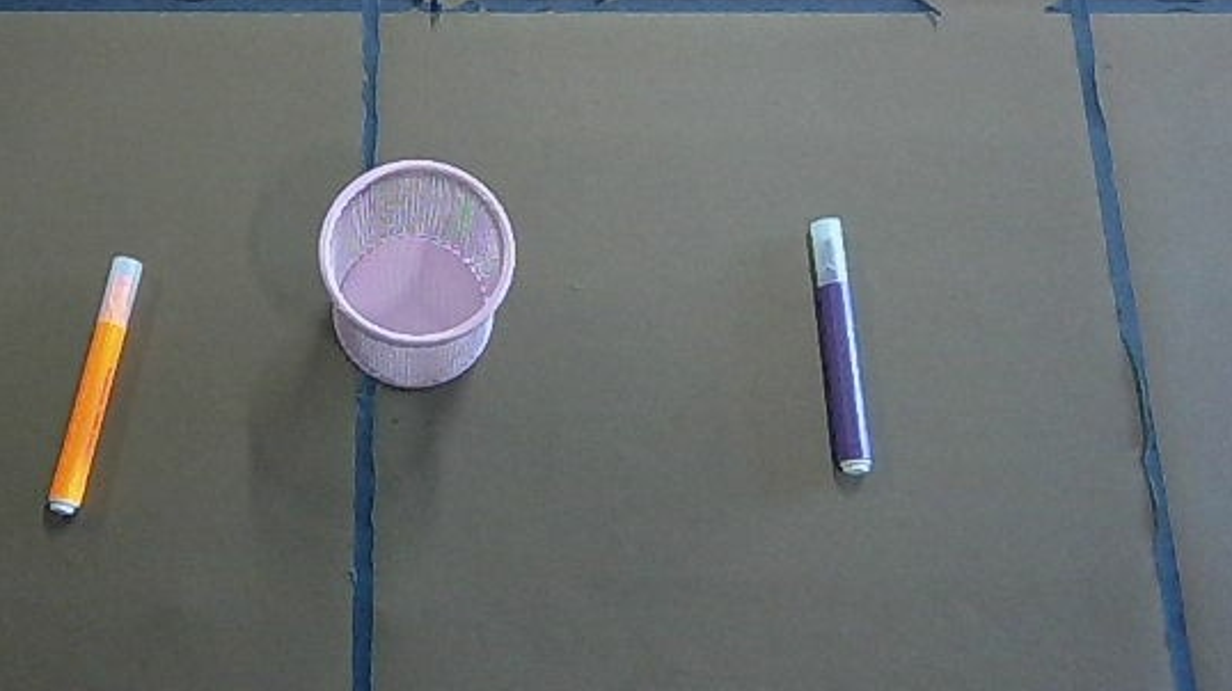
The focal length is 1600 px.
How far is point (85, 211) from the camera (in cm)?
86.0
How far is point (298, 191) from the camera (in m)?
0.861
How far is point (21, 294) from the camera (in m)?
0.837
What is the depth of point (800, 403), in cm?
82.0
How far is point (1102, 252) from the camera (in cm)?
85.0
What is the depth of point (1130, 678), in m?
0.775
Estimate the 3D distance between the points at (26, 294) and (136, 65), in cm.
14.2
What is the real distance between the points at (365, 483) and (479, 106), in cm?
21.8
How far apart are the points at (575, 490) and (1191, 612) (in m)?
0.307
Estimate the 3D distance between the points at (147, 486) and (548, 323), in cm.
22.0
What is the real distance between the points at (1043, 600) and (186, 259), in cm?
46.4
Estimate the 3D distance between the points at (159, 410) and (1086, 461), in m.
0.473
